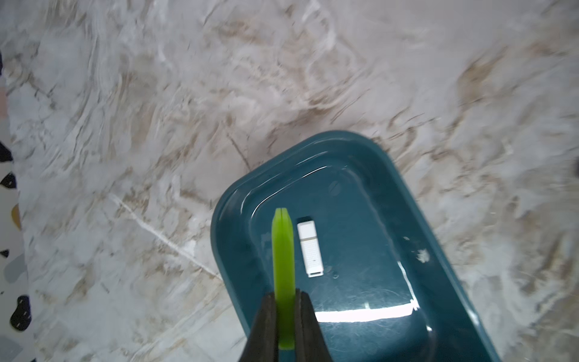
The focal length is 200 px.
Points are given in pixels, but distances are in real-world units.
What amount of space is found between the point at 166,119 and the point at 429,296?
1.142 feet

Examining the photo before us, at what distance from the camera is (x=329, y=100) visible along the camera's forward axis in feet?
0.752

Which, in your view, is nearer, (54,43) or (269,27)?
(269,27)

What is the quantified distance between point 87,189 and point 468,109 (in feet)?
1.519

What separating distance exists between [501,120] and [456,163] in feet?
0.190

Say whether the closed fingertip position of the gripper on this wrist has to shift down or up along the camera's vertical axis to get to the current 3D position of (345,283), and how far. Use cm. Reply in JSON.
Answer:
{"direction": "down", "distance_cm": 4.7}

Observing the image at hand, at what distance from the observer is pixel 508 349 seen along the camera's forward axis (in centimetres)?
19.5

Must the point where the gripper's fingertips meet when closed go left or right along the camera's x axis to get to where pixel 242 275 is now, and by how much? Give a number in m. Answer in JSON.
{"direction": "left", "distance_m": 0.042}

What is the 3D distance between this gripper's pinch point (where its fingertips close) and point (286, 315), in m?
0.012

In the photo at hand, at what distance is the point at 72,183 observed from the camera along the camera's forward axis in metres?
0.273

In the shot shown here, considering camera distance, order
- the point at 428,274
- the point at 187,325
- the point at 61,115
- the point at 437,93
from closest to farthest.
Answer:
the point at 428,274 < the point at 437,93 < the point at 187,325 < the point at 61,115

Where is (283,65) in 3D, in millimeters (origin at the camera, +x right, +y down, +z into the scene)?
(-4, -132, 239)

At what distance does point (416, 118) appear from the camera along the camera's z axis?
0.707 ft

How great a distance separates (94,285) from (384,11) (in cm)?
46.9

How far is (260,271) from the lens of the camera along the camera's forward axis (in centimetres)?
22.2

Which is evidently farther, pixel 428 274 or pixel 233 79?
pixel 233 79

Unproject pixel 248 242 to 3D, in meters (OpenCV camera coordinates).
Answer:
(-0.043, 0.059, 0.223)

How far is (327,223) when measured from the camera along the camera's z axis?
220 mm

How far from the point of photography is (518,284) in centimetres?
19.6

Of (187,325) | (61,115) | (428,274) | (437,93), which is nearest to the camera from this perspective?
(428,274)

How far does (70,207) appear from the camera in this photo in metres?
0.272

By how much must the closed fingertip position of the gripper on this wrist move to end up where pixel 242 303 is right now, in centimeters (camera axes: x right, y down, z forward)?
(-3.8, 4.4, 7.8)

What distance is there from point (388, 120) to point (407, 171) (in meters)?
0.055

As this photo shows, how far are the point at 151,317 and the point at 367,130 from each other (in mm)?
328

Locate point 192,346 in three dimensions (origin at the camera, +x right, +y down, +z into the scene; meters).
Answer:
(-0.112, 0.178, 0.239)

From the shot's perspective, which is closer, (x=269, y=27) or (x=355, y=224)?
(x=355, y=224)

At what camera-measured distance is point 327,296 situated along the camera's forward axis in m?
0.217
